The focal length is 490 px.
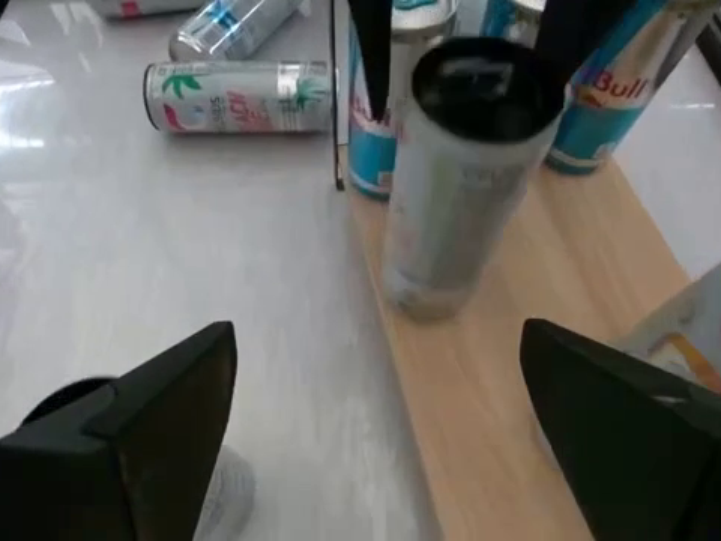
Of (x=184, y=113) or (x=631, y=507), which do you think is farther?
(x=184, y=113)

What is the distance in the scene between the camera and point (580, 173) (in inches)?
13.88

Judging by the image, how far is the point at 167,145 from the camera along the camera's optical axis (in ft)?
1.38

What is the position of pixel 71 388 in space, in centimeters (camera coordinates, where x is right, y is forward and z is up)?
(-10.2, 16.5, -4.1)

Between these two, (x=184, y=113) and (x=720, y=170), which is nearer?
(x=184, y=113)

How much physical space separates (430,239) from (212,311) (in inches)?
7.42

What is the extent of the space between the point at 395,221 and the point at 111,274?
0.780 feet

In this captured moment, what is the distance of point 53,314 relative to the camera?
1.117ft

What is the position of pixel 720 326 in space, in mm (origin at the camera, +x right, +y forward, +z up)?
(106, 150, -17)

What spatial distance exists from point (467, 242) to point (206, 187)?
0.26 metres

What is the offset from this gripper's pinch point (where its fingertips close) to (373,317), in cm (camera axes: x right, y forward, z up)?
(0.4, 23.9, -1.5)

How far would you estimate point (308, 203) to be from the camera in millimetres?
395

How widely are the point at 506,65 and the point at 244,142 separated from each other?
0.955 ft

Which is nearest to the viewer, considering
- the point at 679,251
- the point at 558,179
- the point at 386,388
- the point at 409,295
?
the point at 409,295

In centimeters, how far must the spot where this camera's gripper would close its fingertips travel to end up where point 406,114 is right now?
11.3

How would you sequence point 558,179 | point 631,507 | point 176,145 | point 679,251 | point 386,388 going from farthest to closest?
point 176,145 → point 679,251 → point 558,179 → point 386,388 → point 631,507

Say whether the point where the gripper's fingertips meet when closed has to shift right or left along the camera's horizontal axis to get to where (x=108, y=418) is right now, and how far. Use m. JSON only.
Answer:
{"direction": "left", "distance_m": 0.037}

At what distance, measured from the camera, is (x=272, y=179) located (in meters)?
0.41

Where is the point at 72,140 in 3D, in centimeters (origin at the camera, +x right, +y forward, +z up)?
(-25.9, 42.2, 11.7)

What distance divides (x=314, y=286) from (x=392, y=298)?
0.271ft

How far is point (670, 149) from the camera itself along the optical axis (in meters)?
0.43

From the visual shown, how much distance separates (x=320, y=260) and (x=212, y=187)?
116 millimetres

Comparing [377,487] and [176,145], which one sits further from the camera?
[176,145]

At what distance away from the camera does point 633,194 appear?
35.1cm

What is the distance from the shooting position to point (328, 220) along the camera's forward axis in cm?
38.9

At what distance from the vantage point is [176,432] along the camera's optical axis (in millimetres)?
73

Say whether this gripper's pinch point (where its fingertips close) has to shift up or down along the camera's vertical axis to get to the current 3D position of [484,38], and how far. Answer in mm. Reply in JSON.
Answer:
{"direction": "up", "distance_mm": 104}
